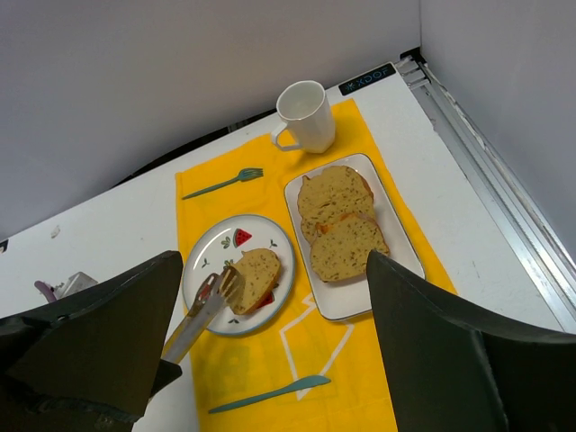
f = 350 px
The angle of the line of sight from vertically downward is 33 degrees.
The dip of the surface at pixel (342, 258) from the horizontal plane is 26 degrees.
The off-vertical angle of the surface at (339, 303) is 75 degrees.
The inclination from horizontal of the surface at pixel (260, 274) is 2 degrees.
